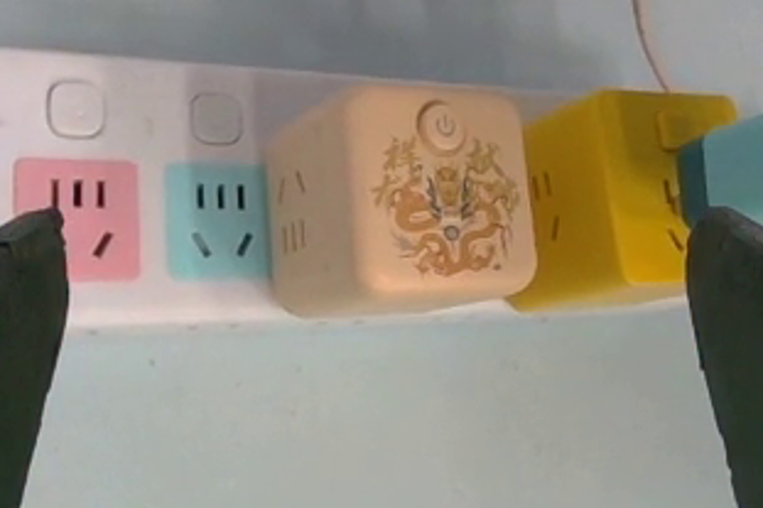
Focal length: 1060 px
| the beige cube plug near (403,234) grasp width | 2.7 inches |
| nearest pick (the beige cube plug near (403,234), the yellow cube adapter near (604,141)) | the beige cube plug |
